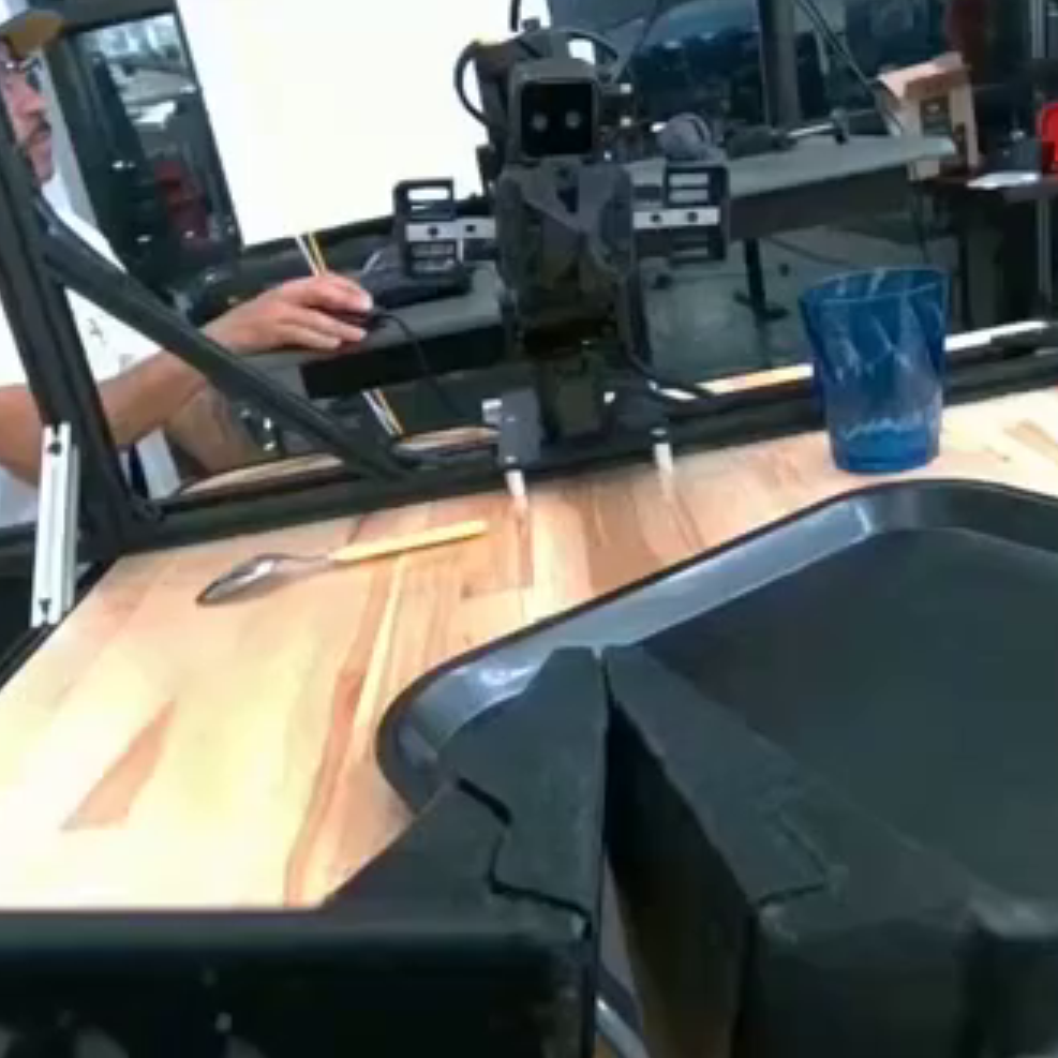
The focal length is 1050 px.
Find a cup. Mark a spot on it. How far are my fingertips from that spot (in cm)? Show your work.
Where the fingertips would meet: at (603, 691), depth ≈ 10.9 cm
Cup: at (869, 310), depth ≈ 62.8 cm
Ahead = object depth - fingertip depth = 62.8 - 10.9 = 51.9 cm
Right of the fingertips ≈ 21.1 cm
Down from the fingertips ≈ -14.1 cm
Total distance = √(ahead² + right² + down²) = √(51.9² + 21.1² + (-14.1)²) = 57.8 cm
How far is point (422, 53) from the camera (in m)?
2.861
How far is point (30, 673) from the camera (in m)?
0.615
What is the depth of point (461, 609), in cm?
59.1
